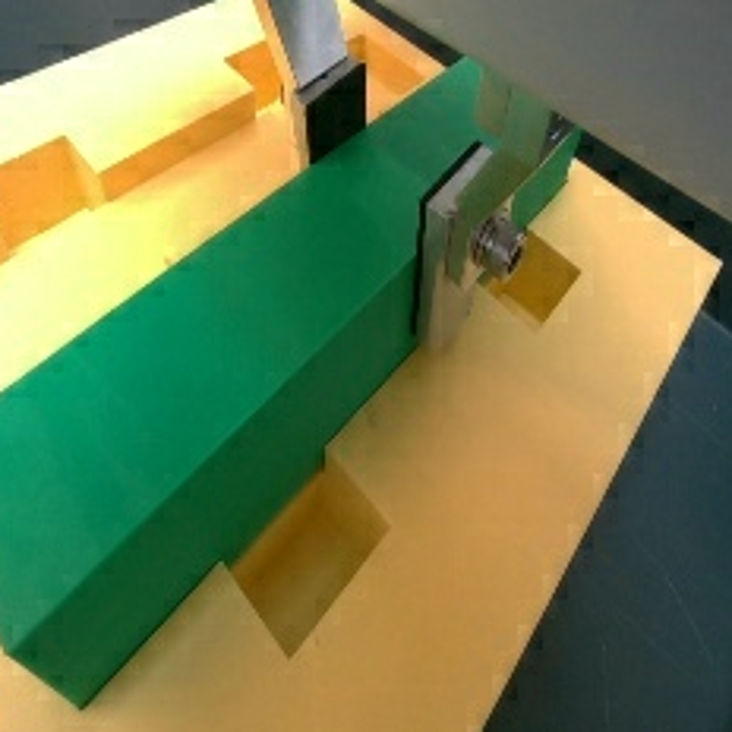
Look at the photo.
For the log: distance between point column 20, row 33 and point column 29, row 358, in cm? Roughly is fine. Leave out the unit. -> 26
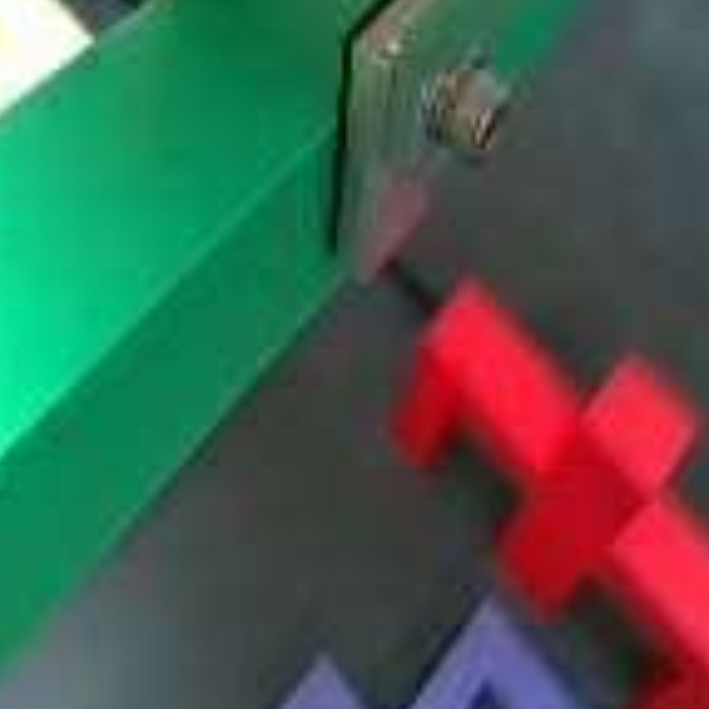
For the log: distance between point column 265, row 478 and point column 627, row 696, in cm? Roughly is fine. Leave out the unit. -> 17
